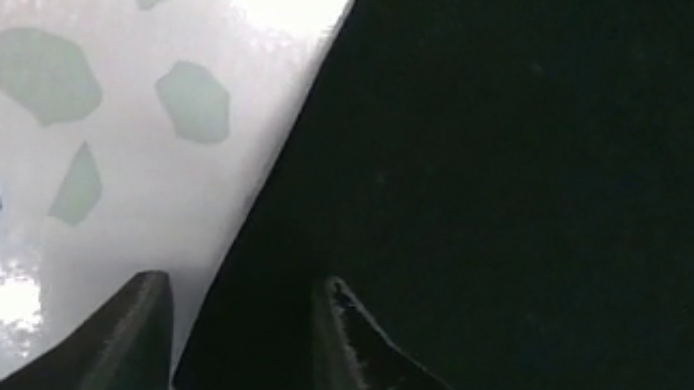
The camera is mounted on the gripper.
To centre the black cloth located at (622, 148) in the photo, should the camera be panned left or right? Answer in JSON. -> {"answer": "right"}
Compared with the spot now at the image centre, does the black cloth located at (622, 148) slip out of the picture earlier or later when the camera turns left? Answer in JSON. -> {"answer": "earlier"}
